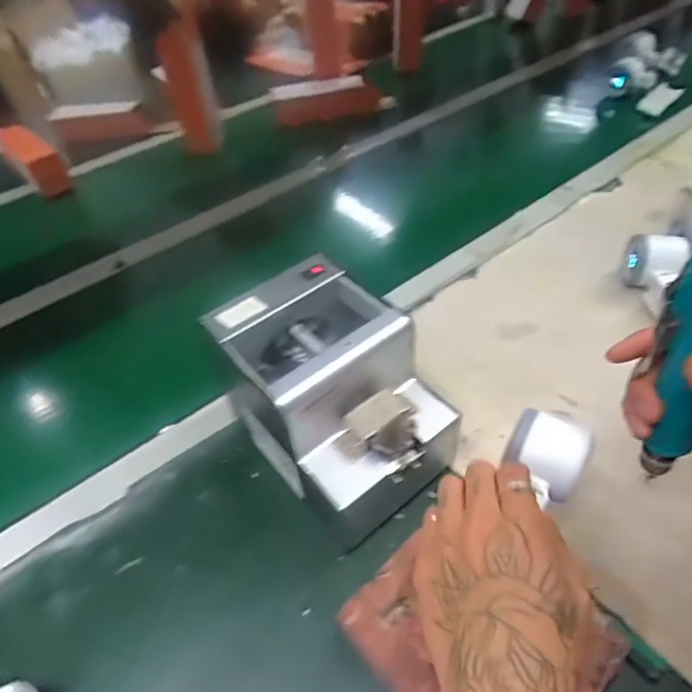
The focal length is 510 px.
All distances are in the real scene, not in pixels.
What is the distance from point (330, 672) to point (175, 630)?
0.124 metres

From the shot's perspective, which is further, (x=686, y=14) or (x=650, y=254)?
(x=686, y=14)

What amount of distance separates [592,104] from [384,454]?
3.144 feet

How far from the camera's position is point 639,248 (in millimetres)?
572

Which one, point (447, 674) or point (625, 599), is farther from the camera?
point (625, 599)

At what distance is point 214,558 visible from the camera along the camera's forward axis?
16.64 inches

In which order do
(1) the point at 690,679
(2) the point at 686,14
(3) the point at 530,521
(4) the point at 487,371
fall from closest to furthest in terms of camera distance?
(3) the point at 530,521
(1) the point at 690,679
(4) the point at 487,371
(2) the point at 686,14

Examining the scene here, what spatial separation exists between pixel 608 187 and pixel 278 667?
0.750 m

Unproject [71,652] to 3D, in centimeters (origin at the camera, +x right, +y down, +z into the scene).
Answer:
(-20.6, 23.0, 38.1)

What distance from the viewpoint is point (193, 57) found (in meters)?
0.848

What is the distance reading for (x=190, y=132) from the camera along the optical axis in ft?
3.117

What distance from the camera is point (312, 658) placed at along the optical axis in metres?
0.368

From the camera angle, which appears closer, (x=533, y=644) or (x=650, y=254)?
(x=533, y=644)

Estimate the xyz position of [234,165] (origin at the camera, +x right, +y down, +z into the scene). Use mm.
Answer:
(-216, -352, 987)

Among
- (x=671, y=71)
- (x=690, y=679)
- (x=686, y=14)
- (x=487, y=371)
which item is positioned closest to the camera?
(x=690, y=679)

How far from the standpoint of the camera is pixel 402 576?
360mm

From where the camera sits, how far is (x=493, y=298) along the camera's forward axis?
59.7 centimetres

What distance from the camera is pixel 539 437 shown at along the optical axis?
0.370 metres

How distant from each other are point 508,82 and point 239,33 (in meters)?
0.699

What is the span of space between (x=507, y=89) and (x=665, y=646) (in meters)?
1.043

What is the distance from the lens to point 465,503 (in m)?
0.303

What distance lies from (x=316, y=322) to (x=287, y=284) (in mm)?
45

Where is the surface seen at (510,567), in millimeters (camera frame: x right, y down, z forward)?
(85, 114, 261)
